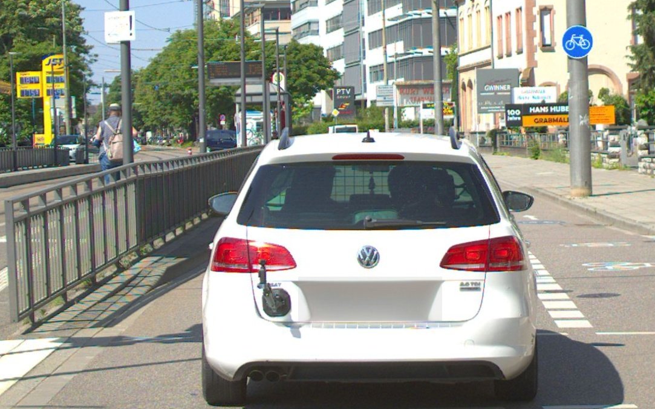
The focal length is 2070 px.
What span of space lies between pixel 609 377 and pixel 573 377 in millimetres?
300

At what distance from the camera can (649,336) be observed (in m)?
14.3

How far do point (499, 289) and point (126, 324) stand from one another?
236 inches

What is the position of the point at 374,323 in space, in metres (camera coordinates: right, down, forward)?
(0.22, 0.56, 9.81)

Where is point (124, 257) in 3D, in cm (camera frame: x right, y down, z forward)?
(-185, 47, 1892)

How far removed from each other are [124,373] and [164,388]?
0.67 metres

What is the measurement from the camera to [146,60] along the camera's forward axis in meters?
21.6

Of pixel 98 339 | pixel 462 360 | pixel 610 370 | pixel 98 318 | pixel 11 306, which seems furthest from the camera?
pixel 11 306

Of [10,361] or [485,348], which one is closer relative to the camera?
[485,348]

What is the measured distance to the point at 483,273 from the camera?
32.2 ft

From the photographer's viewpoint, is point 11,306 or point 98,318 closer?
point 98,318

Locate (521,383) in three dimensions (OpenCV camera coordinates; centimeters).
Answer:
(91, 83, 972)

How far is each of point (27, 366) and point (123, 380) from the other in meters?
1.02

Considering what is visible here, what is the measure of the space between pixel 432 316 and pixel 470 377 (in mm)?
367

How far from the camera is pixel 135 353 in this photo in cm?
1385

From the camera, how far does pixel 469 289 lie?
973cm

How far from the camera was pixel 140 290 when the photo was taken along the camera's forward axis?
59.0 ft

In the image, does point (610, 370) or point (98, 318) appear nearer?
point (610, 370)

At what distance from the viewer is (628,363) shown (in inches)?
506

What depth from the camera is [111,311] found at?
53.1 ft

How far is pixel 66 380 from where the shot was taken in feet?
40.7

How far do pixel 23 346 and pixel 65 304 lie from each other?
1.68 meters

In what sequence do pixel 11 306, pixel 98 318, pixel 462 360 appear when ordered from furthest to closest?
1. pixel 11 306
2. pixel 98 318
3. pixel 462 360
